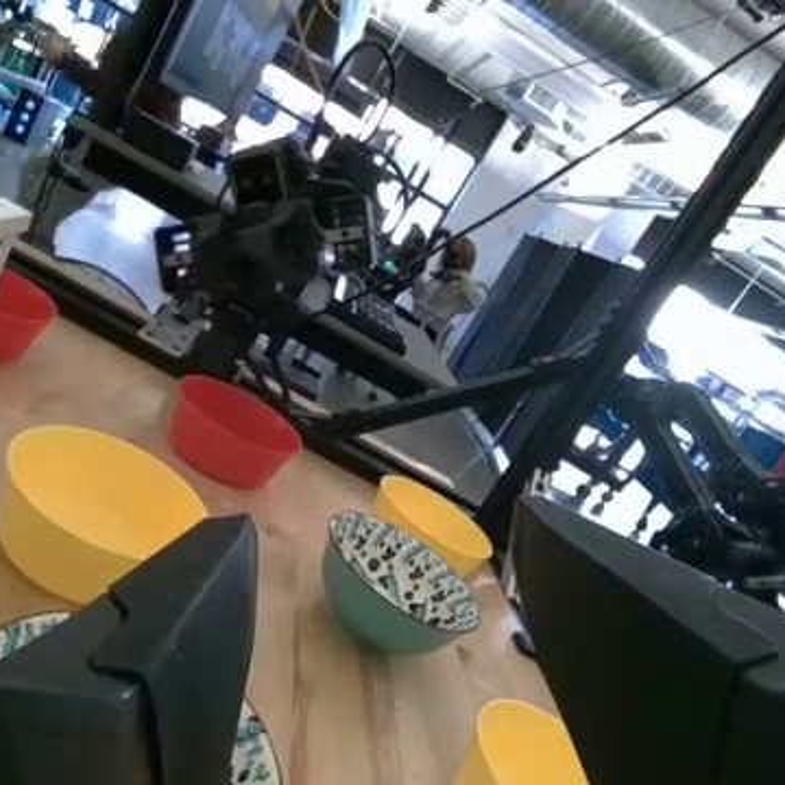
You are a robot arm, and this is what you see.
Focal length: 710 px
> how much do we shift the wrist sideways to center the fingers on the yellow bowl at (101, 504)
Left by 13.8cm.
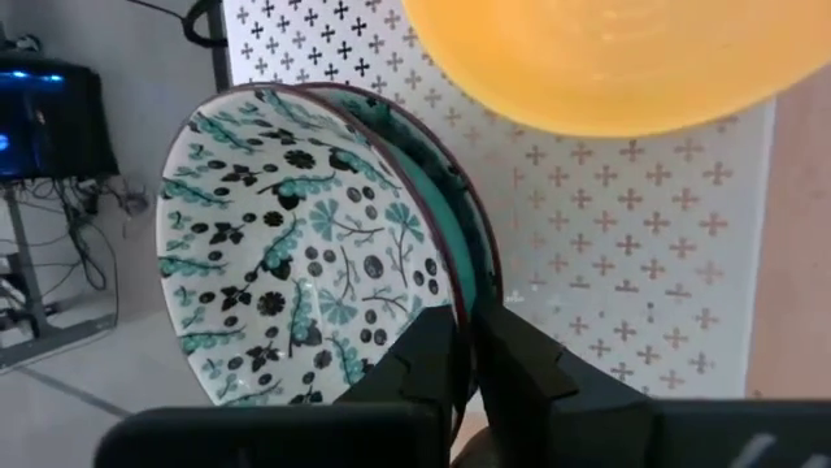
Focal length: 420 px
> how much do we shift the wrist sideways to center the fingers on the yellow bowl at (587, 66)
Right by 4.3cm.
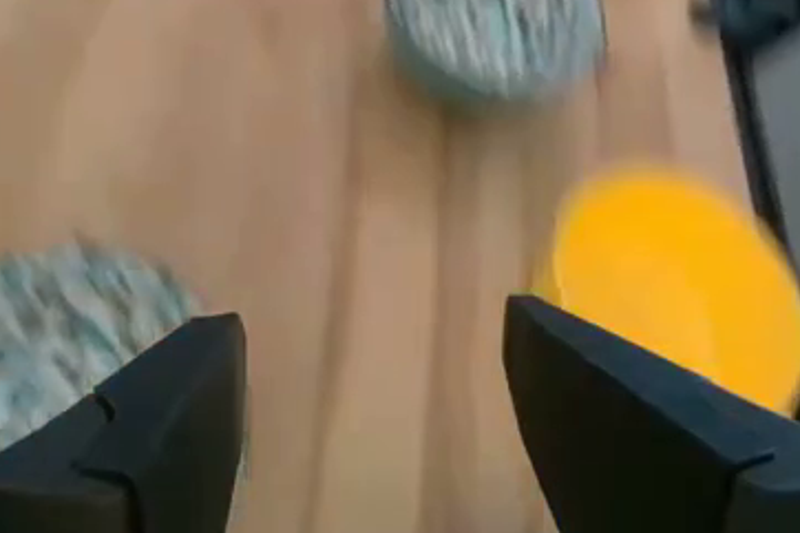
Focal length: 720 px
> how much do we shift the wrist sideways to center the fingers on the yellow bowl at (666, 268)
Right by 16.7cm.
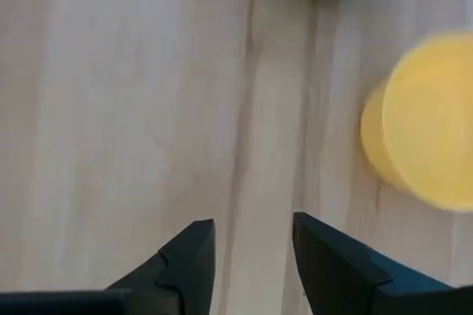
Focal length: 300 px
> how much do we shift the wrist sideways to center the fingers on the yellow bowl at (439, 124)
Right by 16.3cm.
